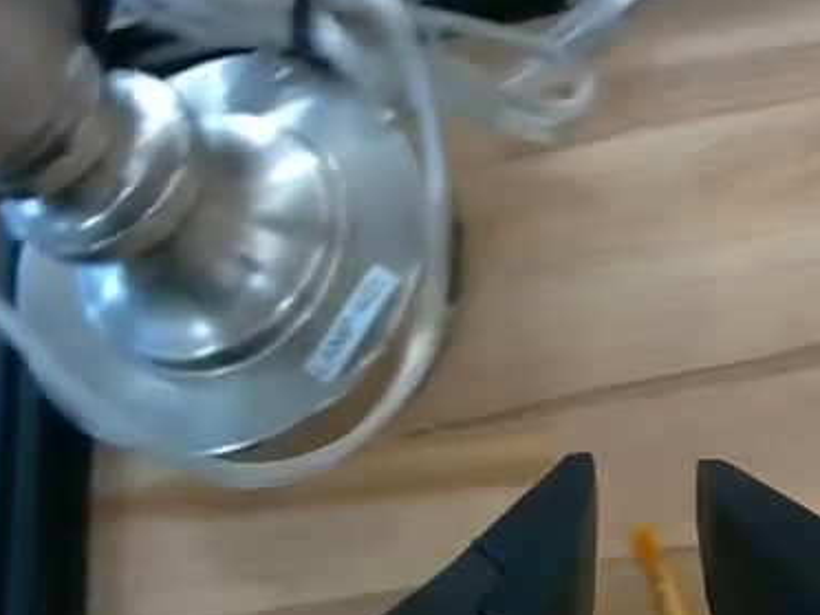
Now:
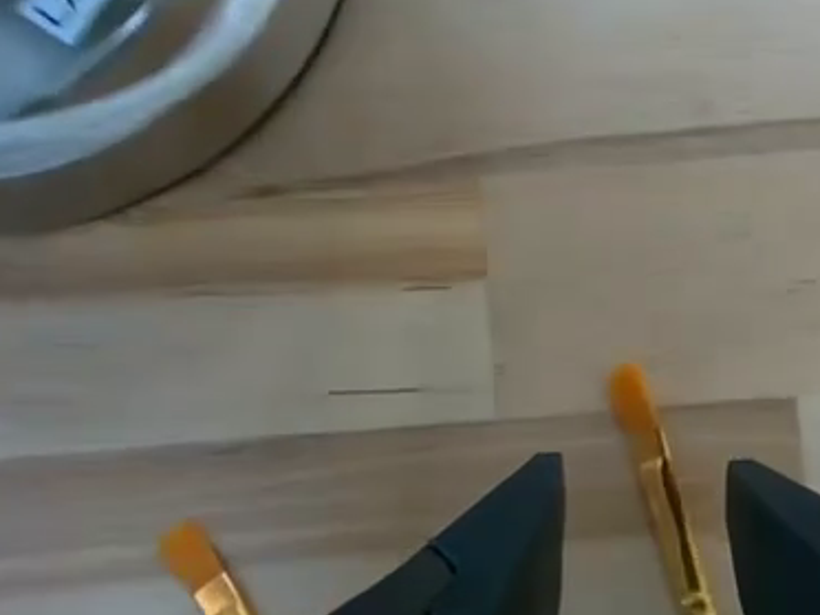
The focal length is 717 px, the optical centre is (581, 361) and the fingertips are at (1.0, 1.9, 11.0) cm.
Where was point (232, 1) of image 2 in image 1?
[415, 352]
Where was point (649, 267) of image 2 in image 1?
[653, 462]
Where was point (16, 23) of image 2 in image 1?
[302, 374]
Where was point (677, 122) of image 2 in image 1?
[672, 369]
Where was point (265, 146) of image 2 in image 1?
[417, 405]
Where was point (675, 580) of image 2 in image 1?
out of view
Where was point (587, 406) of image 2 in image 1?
[621, 553]
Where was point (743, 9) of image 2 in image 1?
[707, 297]
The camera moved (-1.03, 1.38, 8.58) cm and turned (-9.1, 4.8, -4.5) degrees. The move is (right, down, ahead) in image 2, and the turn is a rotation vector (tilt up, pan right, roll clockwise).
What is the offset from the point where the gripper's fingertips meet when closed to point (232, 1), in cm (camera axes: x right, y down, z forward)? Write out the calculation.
Same point in image 1: (415, 352)
Lens distortion: small
Without the rotation = (415, 352) rotated by (9.1, -4.8, 4.5) degrees = (353, 219)
Shift in y = 219 - 1 = 218 px
Pixels from centre = 219 - 361 = -142 px
Depth = (focal length * move down - pixels from centre * move ahead) / shift = (717 * 1.38 - (-142) * 8.58) / 218 = (989.46 - (-1218.36)) / 218 = 2207.82 / 218 = 10.1 cm
Right of the camera = (x - centre x) * depth / focal length = (232 - 581) * 10.1 / 717 = -4.9 cm
Down from the camera = (y - centre y) * depth / focal length = (1 - 361) * 10.1 / 717 = -5.1 cm
Offset = (right, down, depth) - fingertips = (-4.9, -5.1, 10.1) - (1.0, 1.9, 11.0) = (-5.9, -7.0, -0.9) cm
Between the fingers? no
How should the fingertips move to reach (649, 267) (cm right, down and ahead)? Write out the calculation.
Same point in image 1: (653, 462)
Lens distortion: small
Without the rotation = (653, 462) rotated by (9.1, -4.8, 4.5) degrees = (589, 350)
Shift in y = 350 - 267 = 83 px
Pixels from centre = 350 - 361 = -11 px
Depth = (focal length * move down - pixels from centre * move ahead) / shift = (717 * 1.38 - (-11) * 8.58) / 83 = (989.46 - (-94.38)) / 83 = 1083.84 / 83 = 13.1 cm
Right of the camera = (x - centre x) * depth / focal length = (649 - 581) * 13.1 / 717 = 1.2 cm
Down from the camera = (y - centre y) * depth / focal length = (267 - 361) * 13.1 / 717 = -1.7 cm
Offset = (right, down, depth) - fingertips = (1.2, -1.7, 13.1) - (1.0, 1.9, 11.0) = (0.2, -3.6, 2.1) cm
Between the fingers? no
